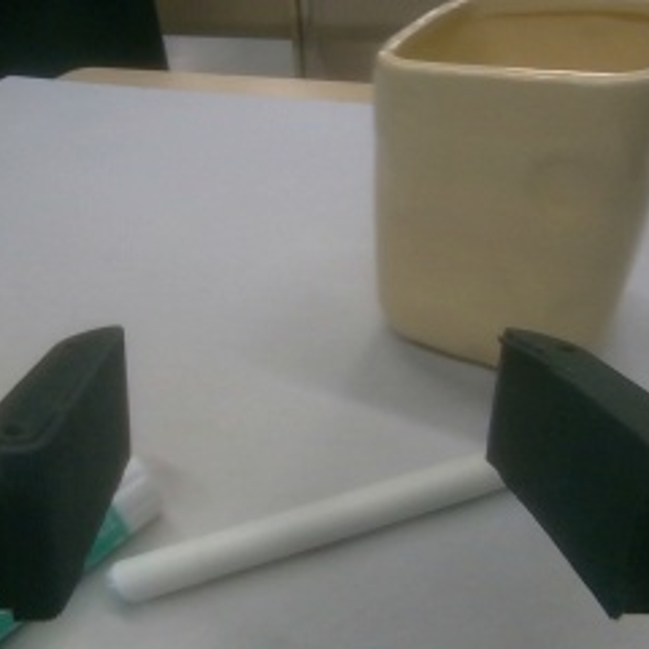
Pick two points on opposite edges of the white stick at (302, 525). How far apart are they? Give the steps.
Real span ~ 1.3 cm
Edges: (297, 506), (310, 550)
Apparent span = sqrt((310 - 297)**2 + (550 - 506)**2) = 46 px
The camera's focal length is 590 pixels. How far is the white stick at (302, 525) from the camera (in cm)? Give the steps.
Distance from the camera = focal length * real span / apparent span = 590 * 1.3 / 46 = 16.7 cm
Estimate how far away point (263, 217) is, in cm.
33.0
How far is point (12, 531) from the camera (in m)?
0.07
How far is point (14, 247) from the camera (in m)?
0.34
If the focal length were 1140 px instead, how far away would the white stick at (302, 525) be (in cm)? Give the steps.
Distance from the camera = focal length * real span / apparent span = 1140 * 1.3 / 46 = 32.2 cm
